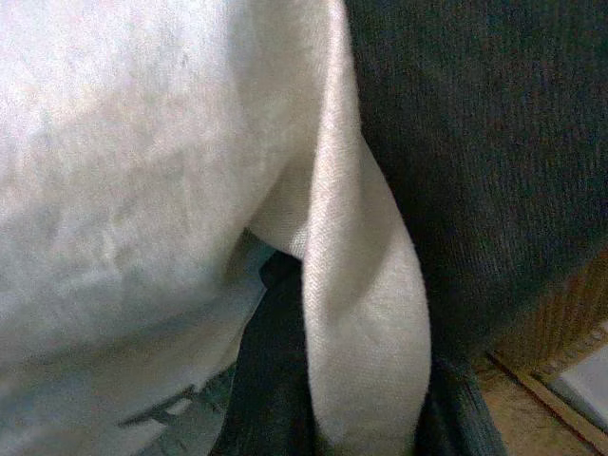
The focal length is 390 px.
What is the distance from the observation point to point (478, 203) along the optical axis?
0.077 meters

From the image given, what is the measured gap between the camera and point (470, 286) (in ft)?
0.272

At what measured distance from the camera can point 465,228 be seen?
0.260 feet

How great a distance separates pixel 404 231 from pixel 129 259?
4.4 cm

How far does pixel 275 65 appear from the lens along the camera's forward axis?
0.060 metres

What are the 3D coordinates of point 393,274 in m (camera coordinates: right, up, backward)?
(0.014, -0.008, -0.060)

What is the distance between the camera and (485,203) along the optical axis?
3.01 inches

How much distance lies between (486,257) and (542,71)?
35mm

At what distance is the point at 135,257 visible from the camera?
2.40 inches

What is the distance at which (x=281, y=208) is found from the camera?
64 mm

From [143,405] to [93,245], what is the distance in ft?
0.199

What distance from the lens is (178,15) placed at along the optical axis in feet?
0.200

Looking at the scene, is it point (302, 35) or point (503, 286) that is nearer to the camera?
point (302, 35)

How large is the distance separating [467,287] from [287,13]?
0.064 m

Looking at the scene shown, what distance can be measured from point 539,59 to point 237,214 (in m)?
0.056

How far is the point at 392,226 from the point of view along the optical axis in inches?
2.47

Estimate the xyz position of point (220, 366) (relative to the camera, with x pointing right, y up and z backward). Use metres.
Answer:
(-0.022, -0.037, -0.100)

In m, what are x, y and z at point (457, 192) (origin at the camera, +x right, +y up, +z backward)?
(0.030, 0.006, -0.078)
